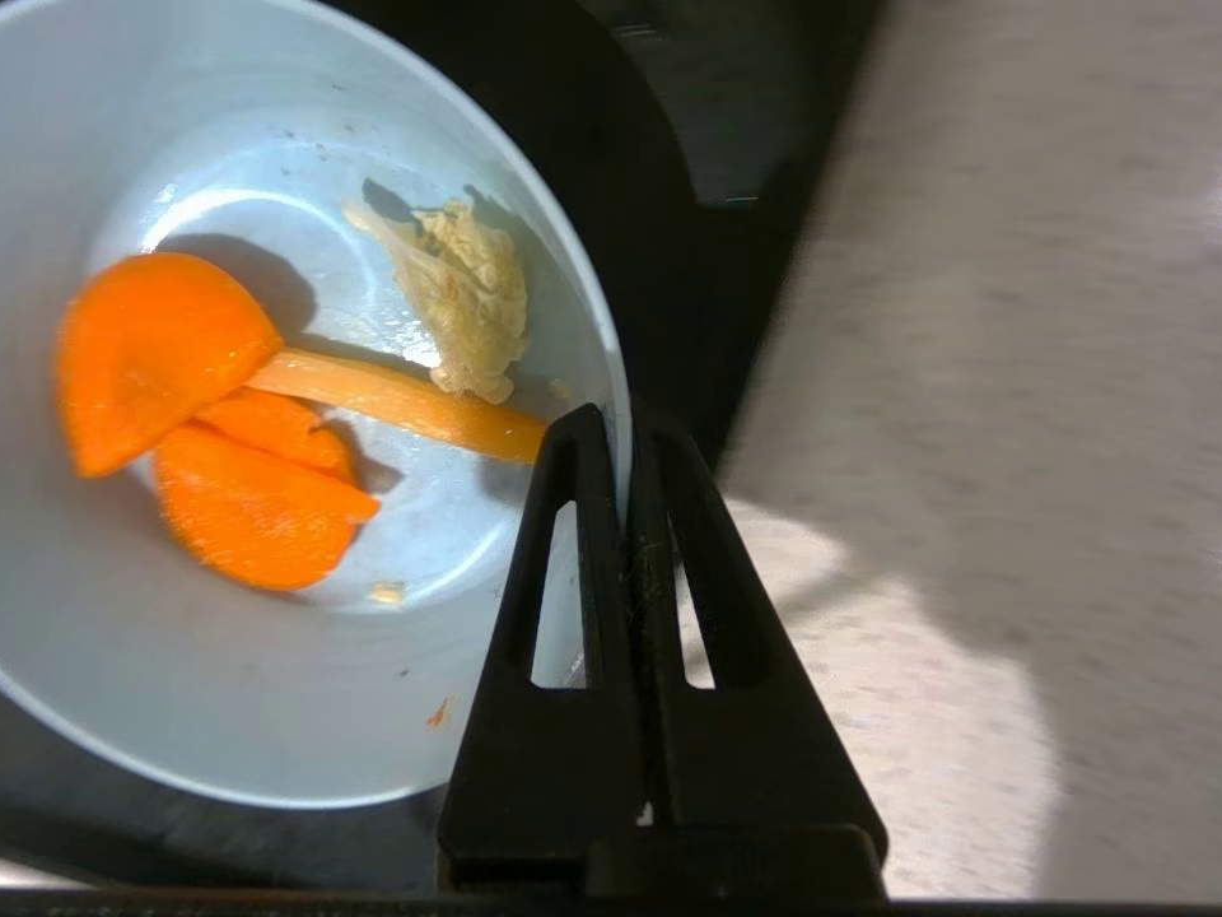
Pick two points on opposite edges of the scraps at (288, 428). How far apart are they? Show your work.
True size ≈ 2.6 cm
Opposite edges: (215, 403), (344, 448)
Size in the image = √((344 − 215)² + (448 − 403)²) = 137 px
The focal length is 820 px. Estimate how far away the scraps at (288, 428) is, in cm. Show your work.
Depth = focal length × true size ÷ size in the image = 820 × 2.6 ÷ 137 = 15.6 cm
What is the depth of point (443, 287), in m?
0.147
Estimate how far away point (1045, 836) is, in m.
0.193
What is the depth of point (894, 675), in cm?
18.2
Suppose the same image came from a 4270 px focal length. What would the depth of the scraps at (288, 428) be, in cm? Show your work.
Depth = focal length × true size ÷ size in the image = 4270 × 2.6 ÷ 137 = 81.0 cm
